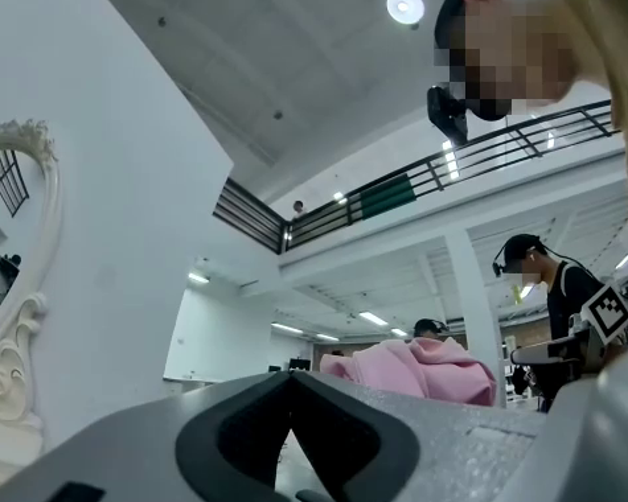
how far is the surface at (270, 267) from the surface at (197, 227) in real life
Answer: I'd say 2.48 meters.
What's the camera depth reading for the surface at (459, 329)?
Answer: It's roughly 4.55 meters from the lens.
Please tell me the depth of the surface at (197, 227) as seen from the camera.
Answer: Its depth is about 0.72 meters.
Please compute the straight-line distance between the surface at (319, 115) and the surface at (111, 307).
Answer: ~5.26 meters
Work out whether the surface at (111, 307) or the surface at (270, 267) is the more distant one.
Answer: The surface at (270, 267), by depth.
